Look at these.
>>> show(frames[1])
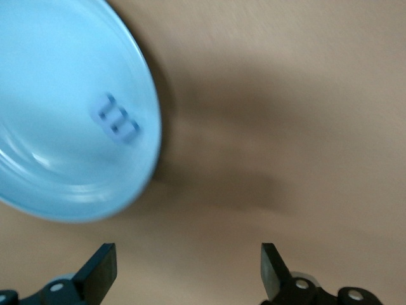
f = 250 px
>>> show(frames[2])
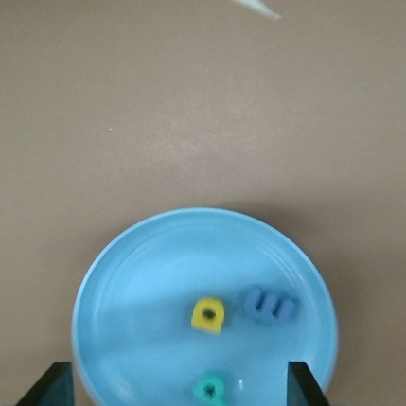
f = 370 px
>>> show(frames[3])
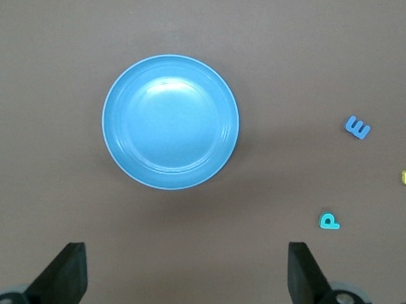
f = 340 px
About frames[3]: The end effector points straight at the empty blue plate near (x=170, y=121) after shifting 4.9cm to the left and 3.0cm up.
